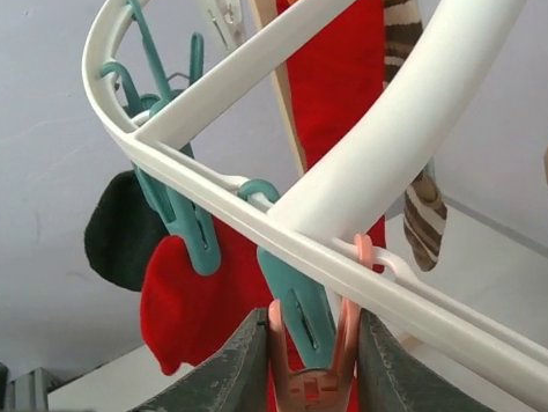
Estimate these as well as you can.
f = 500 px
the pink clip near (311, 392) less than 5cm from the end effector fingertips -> Yes.
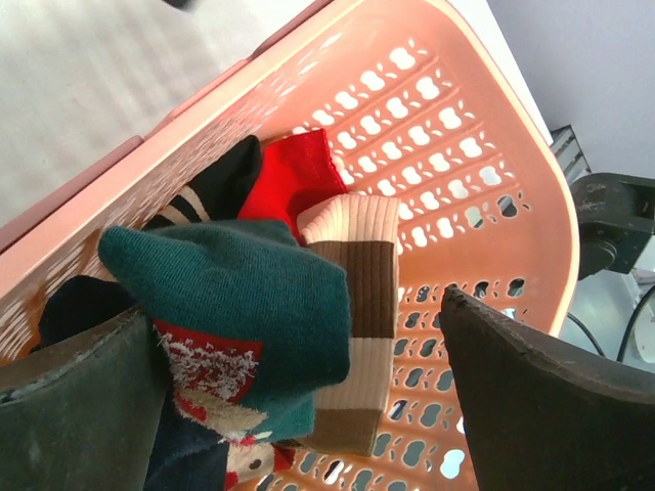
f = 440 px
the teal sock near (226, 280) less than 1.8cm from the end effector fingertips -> No.
